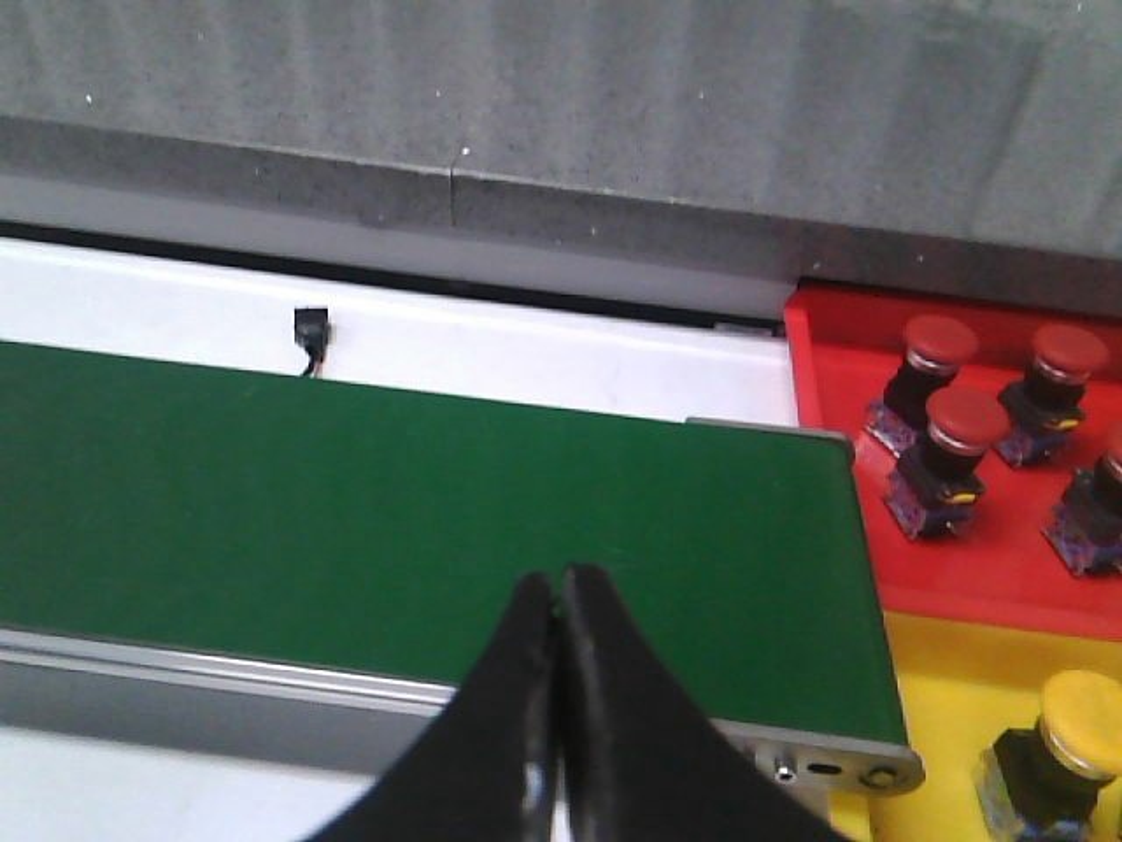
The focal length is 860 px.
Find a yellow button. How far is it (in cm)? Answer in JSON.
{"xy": [1080, 700], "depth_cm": 30.1}
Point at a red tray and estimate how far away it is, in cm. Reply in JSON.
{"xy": [1000, 574], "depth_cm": 43.5}
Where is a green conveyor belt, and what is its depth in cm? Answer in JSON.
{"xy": [193, 507], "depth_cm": 35.3}
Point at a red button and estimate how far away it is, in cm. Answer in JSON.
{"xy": [944, 341], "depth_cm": 45.3}
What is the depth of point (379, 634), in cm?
31.4
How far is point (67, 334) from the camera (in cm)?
54.0
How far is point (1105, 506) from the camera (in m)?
0.420
